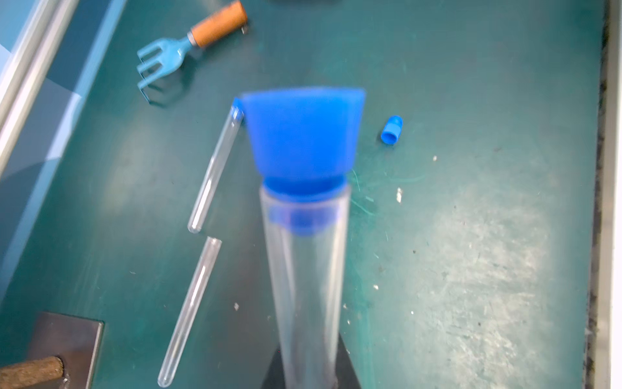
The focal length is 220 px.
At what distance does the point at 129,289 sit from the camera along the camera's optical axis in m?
0.264

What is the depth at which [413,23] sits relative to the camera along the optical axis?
22.1 centimetres

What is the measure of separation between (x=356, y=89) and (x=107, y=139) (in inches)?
15.04

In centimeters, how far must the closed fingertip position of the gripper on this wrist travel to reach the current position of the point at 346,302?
10.1

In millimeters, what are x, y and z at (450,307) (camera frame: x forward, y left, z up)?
(164, -109, -67)

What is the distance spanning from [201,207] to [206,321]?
0.380 feet

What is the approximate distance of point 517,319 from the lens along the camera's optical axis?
0.497ft

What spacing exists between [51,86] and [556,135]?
658 millimetres

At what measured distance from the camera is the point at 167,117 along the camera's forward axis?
308 millimetres

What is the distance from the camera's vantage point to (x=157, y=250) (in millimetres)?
264

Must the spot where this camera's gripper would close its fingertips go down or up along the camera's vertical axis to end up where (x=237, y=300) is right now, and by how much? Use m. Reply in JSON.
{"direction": "down", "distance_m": 0.032}

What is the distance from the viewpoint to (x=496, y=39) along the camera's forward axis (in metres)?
0.193

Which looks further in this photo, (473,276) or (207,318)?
(207,318)

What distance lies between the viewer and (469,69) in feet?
0.641

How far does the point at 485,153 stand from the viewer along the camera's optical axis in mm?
178

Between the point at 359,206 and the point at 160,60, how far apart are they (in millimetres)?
338

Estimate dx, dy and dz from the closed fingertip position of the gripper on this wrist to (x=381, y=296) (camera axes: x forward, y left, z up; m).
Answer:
(0.085, -0.062, -0.015)

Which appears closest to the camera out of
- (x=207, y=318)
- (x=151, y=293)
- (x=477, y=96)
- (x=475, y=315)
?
(x=475, y=315)

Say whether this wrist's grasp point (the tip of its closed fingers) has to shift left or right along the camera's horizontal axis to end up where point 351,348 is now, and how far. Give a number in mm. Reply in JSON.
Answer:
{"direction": "right", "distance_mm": 37}

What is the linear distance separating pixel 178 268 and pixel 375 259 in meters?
0.216

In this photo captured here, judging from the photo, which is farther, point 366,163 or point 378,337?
point 366,163

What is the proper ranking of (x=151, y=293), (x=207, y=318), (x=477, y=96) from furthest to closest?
1. (x=151, y=293)
2. (x=207, y=318)
3. (x=477, y=96)

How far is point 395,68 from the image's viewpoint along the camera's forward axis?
0.712ft

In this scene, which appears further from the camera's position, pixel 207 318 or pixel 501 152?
pixel 207 318

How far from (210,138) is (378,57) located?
21.2cm

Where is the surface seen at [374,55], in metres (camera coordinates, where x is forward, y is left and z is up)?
(0.227, -0.070, 0.153)

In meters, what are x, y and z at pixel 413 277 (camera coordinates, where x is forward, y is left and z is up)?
(0.176, -0.086, -0.049)
